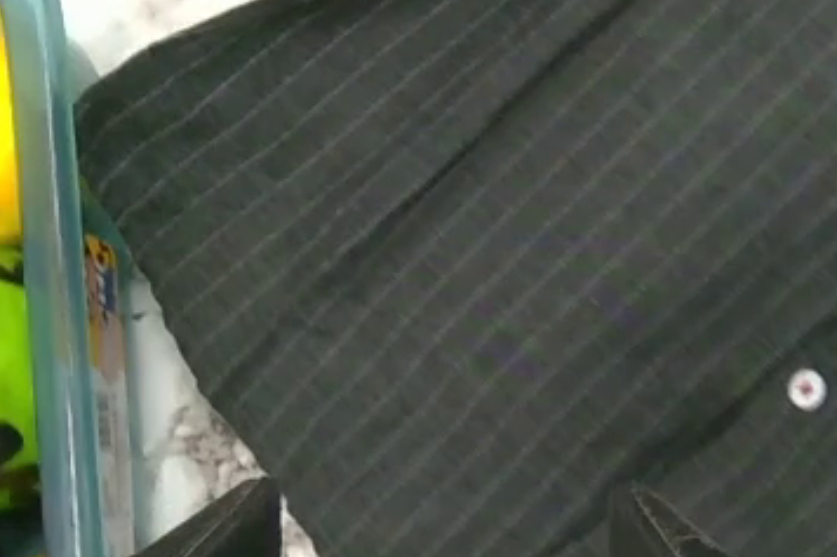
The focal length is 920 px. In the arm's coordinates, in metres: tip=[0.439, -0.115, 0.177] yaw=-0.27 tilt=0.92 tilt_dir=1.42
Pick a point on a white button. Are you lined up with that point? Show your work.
White button: at (807, 386)
Going straight down, the gripper lands at: (532, 463)
Offset right in the picture ≈ 0.085 m
Offset up in the picture ≈ 0.023 m
Picture right, in the arm's axes = (cos(yaw), sin(yaw)) = (cos(-0.27), sin(-0.27)) = (0.964, -0.267)
Picture up, in the arm's axes = (-sin(yaw), cos(yaw)) = (0.267, 0.964)
Move = offset right × picture right + offset up × picture up = 0.085 × (0.964, -0.267) + 0.023 × (0.267, 0.964) = (0.088, -0.001) m
Goal = tip + move = (0.439, -0.115) + (0.088, -0.001) = (0.527, -0.116) m
Distance to move = √(0.088² + (-0.001)²) = 0.088 m
Lined up (within 0.02 m)? 0.088 ≥ 0.02, so no
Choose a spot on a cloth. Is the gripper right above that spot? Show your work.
Cloth: at (765, 175)
Going straight down, the gripper lands at: (532, 463)
Offset right in the picture ≈ 0.074 m
Offset up in the picture ≈ 0.090 m
Picture right, in the arm's axes = (cos(yaw), sin(yaw)) = (cos(-0.27), sin(-0.27)) = (0.964, -0.267)
Picture up, in the arm's axes = (-sin(yaw), cos(yaw)) = (0.267, 0.964)
Move = offset right × picture right + offset up × picture up = 0.074 × (0.964, -0.267) + 0.090 × (0.267, 0.964) = (0.095, 0.067) m
Goal = tip + move = (0.439, -0.115) + (0.095, 0.067) = (0.534, -0.048) m
Distance to move = √(0.095² + 0.067²) = 0.116 m
Lined up (within 0.02 m)? 0.116 ≥ 0.02, so no
